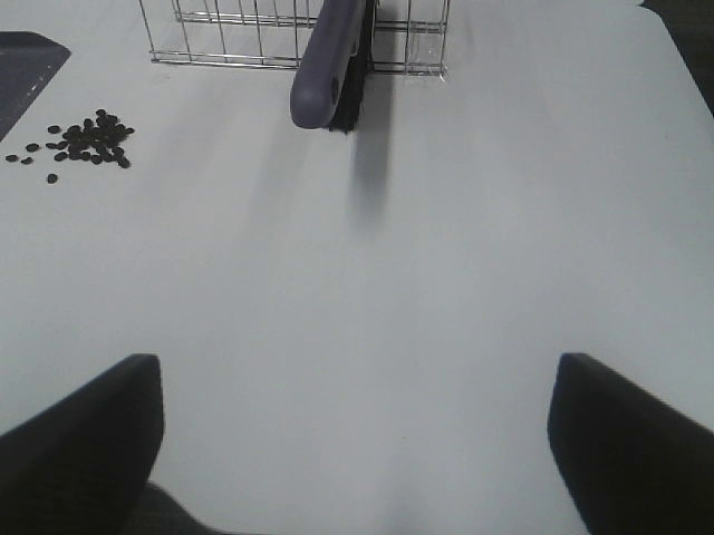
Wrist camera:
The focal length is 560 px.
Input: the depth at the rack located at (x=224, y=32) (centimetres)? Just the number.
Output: 60.7
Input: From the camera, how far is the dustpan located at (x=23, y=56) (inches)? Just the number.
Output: 22.4
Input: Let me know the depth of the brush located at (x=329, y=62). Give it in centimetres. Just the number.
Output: 35.9
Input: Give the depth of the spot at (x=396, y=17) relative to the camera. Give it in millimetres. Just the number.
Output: 633
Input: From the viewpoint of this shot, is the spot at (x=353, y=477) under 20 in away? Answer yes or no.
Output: Yes
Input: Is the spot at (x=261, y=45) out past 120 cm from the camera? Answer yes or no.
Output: No
